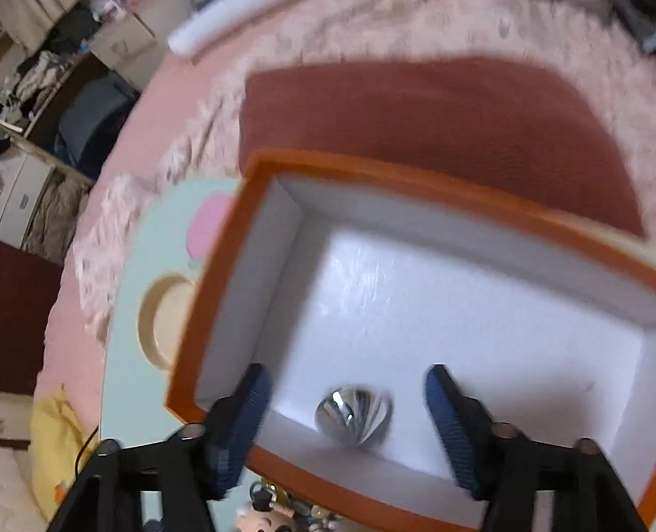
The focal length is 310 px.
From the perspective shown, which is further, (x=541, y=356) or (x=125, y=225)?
(x=125, y=225)

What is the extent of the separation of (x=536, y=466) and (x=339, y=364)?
0.117 meters

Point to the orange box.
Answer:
(456, 191)

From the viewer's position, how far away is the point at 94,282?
1.409ft

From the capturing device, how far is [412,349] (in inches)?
5.83

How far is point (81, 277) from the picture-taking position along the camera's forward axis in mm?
445

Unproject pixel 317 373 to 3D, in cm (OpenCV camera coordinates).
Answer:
(-0.6, 5.8, 16.2)

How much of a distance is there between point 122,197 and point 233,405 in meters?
0.538

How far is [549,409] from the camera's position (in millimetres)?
116

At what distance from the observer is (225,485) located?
0.067 meters

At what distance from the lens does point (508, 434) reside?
6.7cm

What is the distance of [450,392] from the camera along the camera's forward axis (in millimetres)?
93

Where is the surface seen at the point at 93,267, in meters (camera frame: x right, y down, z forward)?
(-0.426, -0.010, 0.445)

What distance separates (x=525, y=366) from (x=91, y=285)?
0.601m

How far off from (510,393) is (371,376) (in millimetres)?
75

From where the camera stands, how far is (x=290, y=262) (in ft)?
0.583

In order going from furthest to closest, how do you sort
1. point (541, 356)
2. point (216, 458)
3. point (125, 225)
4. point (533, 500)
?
point (125, 225) → point (541, 356) → point (216, 458) → point (533, 500)
